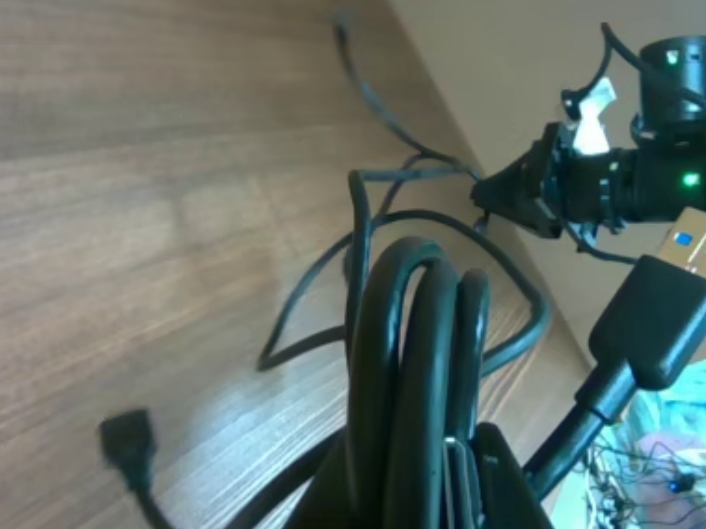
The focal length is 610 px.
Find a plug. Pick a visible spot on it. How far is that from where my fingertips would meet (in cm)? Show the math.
Where the fingertips would meet: pixel (416, 453), depth ≈ 9.5 cm
Plug: pixel (125, 431), depth ≈ 39.1 cm
Forward = object depth − fingertip depth = 39.1 − 9.5 = 29.6 cm
Right of the fingertips ≈ -19.2 cm
Down from the fingertips ≈ 9.1 cm
Straight-line distance = √(forward² + right² + down²) = √(29.6² + (-19.2)² + 9.1²) = 36.4 cm
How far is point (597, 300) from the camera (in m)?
0.947
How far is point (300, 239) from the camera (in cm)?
59.0
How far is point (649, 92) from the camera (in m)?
0.424
